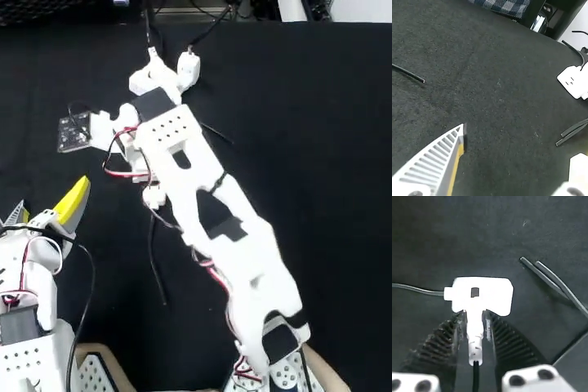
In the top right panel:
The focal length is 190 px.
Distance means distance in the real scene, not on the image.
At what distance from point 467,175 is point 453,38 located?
0.703 feet

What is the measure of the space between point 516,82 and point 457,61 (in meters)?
0.095

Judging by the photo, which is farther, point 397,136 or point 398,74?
point 398,74

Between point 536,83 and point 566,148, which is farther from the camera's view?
point 536,83

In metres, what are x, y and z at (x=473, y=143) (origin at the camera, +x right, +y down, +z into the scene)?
(-0.018, 0.050, 0.204)

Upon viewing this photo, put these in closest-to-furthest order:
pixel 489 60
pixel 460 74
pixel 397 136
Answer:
pixel 397 136 < pixel 460 74 < pixel 489 60

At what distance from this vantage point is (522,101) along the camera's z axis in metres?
0.268

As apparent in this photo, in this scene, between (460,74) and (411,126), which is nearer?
(411,126)

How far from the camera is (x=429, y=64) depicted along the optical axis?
0.823ft

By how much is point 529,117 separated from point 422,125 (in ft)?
0.454

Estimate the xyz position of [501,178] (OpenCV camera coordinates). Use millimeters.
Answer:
(12, 82, 193)

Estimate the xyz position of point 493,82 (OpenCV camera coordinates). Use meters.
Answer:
(0.004, -0.022, 0.270)

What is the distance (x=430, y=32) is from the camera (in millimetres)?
291

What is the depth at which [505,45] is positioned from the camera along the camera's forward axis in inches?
13.26

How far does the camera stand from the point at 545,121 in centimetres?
26.0

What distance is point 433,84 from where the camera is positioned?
23.4 cm

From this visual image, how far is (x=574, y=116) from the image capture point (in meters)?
0.286

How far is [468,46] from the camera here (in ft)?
0.991

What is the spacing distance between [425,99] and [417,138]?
1.97 inches

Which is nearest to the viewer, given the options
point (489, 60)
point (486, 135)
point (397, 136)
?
point (397, 136)

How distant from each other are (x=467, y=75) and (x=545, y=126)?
0.416ft

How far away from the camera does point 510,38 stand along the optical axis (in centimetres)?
35.4

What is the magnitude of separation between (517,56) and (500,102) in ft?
0.373
